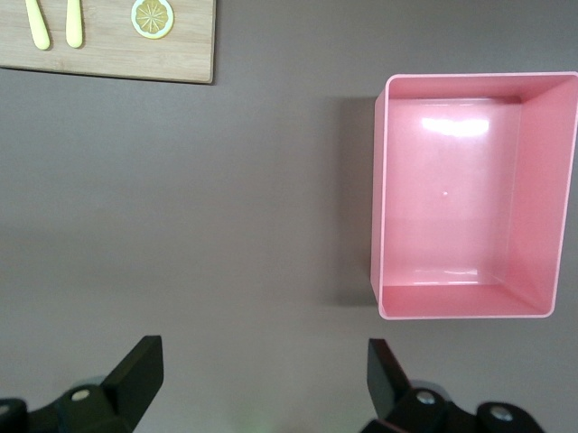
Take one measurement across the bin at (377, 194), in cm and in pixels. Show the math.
Physical size ≈ 32.0 cm
Edge pixels: (474, 75), (474, 317)
Size in pixels = 317 − 75 = 242 px
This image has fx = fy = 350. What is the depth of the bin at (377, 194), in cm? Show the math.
Depth = focal length × physical size / size in pixels = 350 × 32.0 / 242 = 46.3 cm
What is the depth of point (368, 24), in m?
0.508
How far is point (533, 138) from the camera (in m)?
0.504
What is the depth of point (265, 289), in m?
0.580
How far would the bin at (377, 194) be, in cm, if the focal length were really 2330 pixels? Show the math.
Depth = focal length × physical size / size in pixels = 2330 × 32.0 / 242 = 308.1 cm
